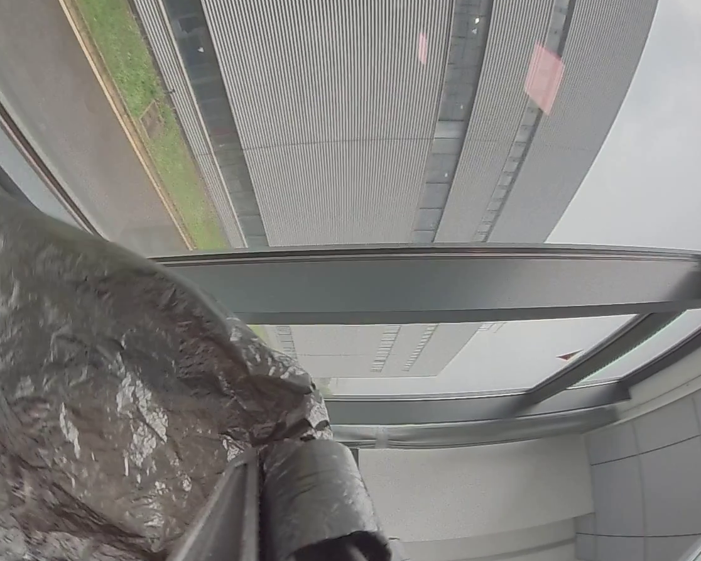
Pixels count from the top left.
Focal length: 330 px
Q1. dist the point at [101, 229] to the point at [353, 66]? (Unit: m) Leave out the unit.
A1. 0.673

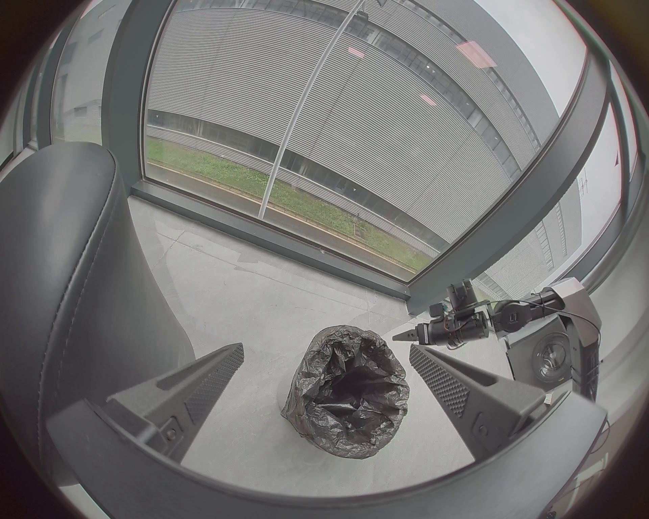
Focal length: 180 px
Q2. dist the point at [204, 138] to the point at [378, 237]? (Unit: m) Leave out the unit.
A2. 0.744

